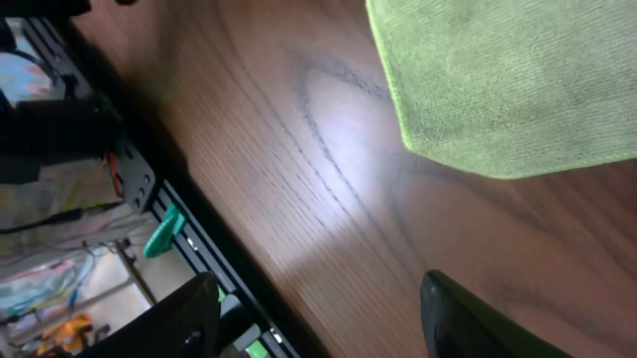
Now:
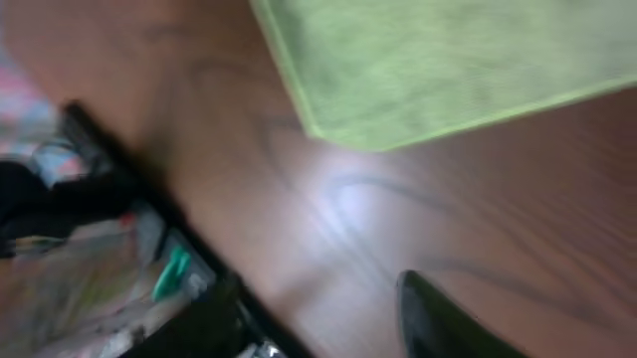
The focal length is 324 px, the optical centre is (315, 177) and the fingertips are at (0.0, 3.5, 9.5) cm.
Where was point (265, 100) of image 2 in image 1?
[310, 33]
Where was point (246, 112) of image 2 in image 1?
[280, 46]
